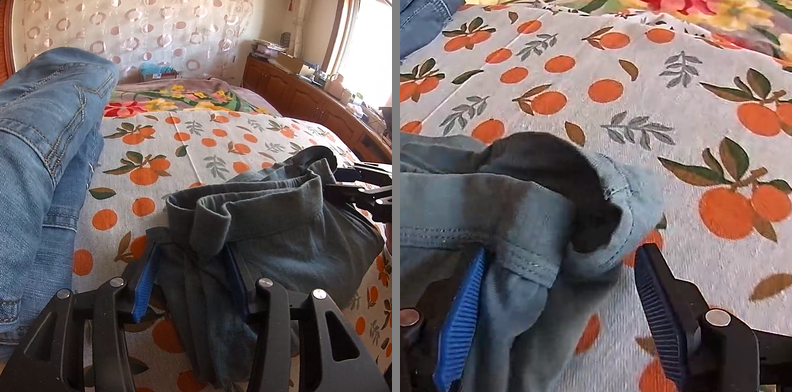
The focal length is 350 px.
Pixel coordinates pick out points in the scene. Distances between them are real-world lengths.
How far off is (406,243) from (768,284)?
15.3 centimetres

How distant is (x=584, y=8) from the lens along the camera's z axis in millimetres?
740

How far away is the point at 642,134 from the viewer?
0.604 feet

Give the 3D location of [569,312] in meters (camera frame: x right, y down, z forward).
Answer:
(-0.009, 0.044, 0.129)

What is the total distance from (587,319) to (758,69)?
18.4cm

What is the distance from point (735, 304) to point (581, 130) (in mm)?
119

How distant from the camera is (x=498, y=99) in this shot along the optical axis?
215 mm

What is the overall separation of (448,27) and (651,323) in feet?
1.048

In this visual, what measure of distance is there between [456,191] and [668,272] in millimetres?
87

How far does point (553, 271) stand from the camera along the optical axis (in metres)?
0.125

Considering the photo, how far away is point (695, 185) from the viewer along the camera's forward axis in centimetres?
16.3

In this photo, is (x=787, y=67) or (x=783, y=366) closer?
(x=783, y=366)

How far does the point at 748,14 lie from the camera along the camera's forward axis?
2.347 ft

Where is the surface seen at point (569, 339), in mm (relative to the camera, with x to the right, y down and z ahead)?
(-9, 54, 125)

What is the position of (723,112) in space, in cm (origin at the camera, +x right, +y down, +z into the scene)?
(7.3, -4.5, 18.7)

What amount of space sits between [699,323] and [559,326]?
0.062 metres

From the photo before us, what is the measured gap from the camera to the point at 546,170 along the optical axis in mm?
140

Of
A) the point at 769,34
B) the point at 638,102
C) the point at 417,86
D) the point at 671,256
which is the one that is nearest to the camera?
the point at 671,256

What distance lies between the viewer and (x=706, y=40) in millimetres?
227

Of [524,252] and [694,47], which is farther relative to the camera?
[694,47]

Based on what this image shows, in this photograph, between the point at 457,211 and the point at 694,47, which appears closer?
the point at 457,211

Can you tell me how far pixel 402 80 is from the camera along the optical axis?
0.248m

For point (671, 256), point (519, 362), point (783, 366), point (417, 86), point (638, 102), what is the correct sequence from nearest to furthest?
point (783, 366), point (519, 362), point (671, 256), point (638, 102), point (417, 86)
